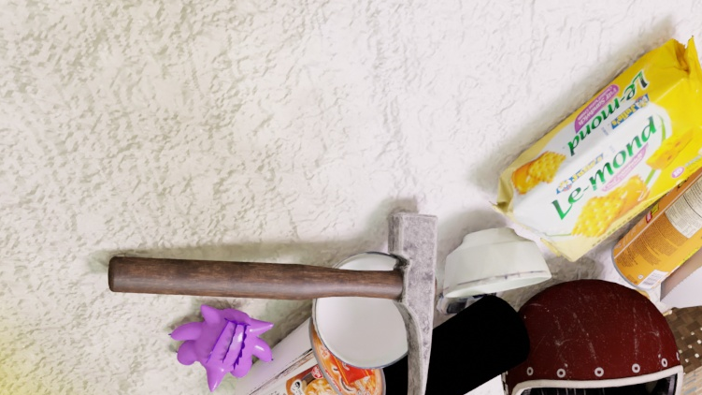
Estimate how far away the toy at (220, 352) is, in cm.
84.9
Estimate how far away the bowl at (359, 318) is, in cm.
88.0
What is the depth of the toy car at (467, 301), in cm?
101.0
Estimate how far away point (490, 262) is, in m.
0.889
